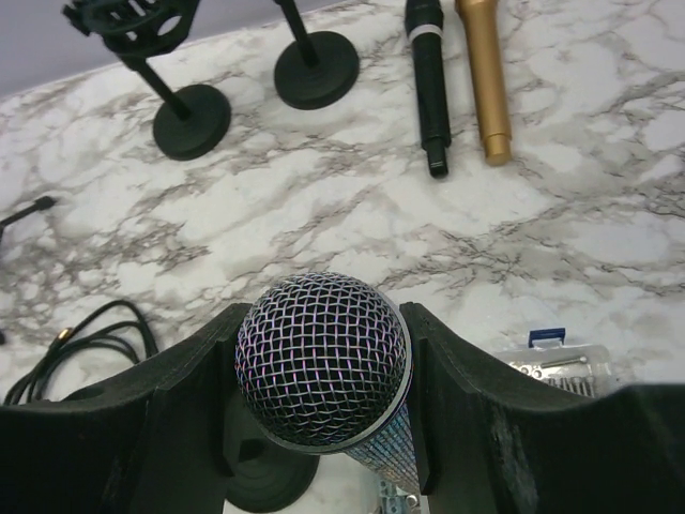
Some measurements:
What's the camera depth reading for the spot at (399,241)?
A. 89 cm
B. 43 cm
B
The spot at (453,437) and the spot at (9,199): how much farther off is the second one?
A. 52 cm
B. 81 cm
A
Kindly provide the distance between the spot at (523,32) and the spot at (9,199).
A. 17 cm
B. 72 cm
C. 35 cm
B
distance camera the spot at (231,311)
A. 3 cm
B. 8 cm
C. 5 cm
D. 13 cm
D
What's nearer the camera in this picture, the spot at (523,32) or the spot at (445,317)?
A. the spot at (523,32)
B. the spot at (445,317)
B
